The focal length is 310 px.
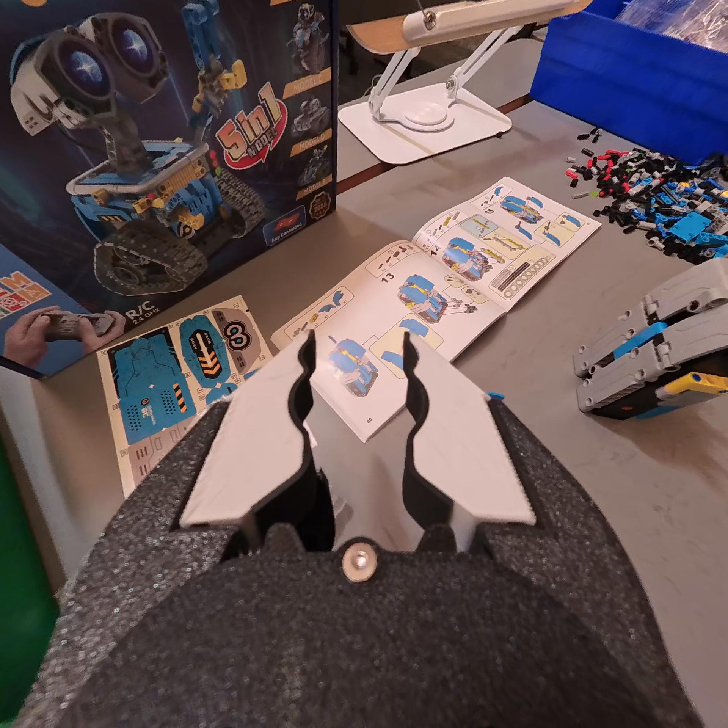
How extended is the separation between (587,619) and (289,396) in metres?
0.080

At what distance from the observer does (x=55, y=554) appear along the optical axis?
19.6 cm

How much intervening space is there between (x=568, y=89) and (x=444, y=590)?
666mm

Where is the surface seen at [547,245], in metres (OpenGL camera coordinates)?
(0.198, 0.128, -0.329)

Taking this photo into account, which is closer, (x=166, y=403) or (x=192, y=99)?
(x=192, y=99)

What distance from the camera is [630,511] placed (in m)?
0.212

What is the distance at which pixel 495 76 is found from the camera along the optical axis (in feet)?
1.753

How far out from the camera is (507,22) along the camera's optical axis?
12.49 inches

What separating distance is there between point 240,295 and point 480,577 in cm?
30.2

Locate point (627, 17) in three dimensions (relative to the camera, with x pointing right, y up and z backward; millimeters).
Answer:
(355, 468, -412)

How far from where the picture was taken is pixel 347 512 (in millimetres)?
210

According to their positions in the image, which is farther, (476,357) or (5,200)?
(476,357)

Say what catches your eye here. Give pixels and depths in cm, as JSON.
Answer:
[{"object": "open instruction booklet", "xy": [433, 283], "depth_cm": 28.3}, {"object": "large toy box", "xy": [157, 157], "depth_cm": 19.9}, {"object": "white stand", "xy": [425, 122], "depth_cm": 43.7}, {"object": "blue bin", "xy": [630, 79], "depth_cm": 39.8}, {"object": "grey table", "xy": [584, 470], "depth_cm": 22.4}, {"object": "sticker sheet", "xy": [169, 378], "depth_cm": 25.5}]

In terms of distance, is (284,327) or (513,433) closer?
(513,433)

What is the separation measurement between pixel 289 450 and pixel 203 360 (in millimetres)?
224

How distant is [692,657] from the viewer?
17.5cm

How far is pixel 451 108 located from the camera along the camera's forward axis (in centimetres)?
47.1

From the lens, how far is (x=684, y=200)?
0.368 metres
